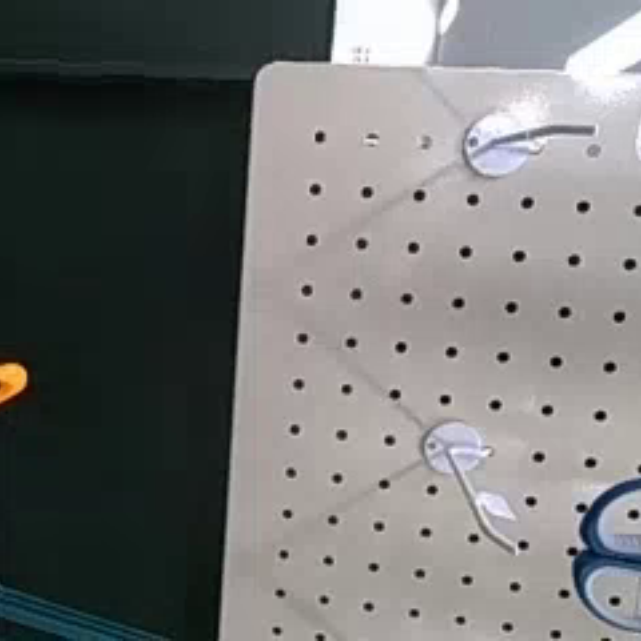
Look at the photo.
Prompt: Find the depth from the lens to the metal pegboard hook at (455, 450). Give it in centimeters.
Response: 34.5 cm

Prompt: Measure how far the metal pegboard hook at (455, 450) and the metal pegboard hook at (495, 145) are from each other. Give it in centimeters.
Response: 17.6 cm

